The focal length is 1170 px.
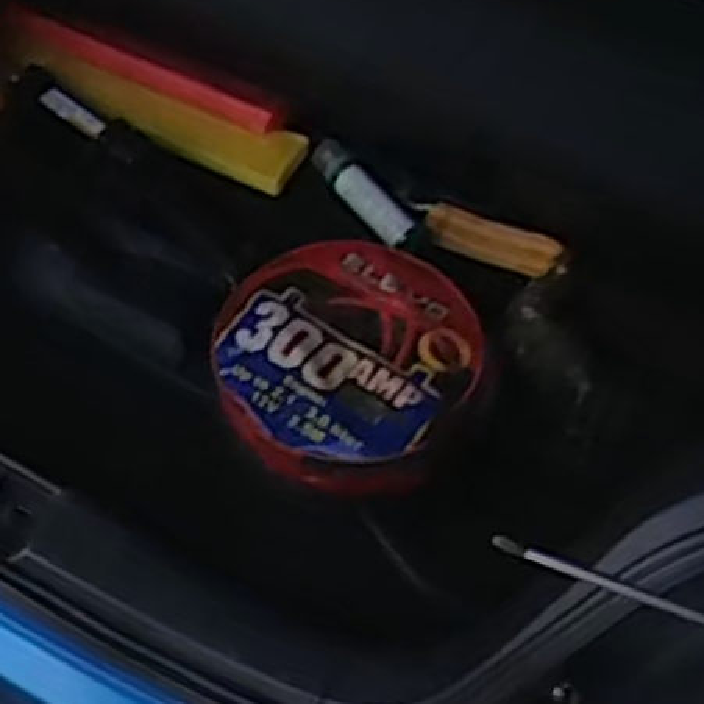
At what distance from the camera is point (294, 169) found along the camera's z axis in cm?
126.9

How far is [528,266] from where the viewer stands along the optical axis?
4.120 ft

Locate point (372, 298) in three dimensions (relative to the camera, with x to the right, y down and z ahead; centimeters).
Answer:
(1.7, -4.7, 108.3)

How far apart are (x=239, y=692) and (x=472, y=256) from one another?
63.6 centimetres

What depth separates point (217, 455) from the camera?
1189 millimetres

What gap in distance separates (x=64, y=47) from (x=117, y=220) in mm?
218

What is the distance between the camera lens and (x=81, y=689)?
788 mm

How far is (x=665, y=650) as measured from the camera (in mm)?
615

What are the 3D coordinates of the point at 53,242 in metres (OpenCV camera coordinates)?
(-0.297, -0.108, 1.155)

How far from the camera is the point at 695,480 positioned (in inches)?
44.51

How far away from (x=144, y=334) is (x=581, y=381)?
417 mm

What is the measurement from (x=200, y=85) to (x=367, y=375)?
0.411 meters

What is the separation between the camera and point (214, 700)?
2.506 ft

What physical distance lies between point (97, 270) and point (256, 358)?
0.225 meters

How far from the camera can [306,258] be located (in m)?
1.102

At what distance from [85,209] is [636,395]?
1.862 feet

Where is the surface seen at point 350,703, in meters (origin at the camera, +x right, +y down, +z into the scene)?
(-0.001, 0.231, 0.753)

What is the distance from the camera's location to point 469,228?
49.50 inches
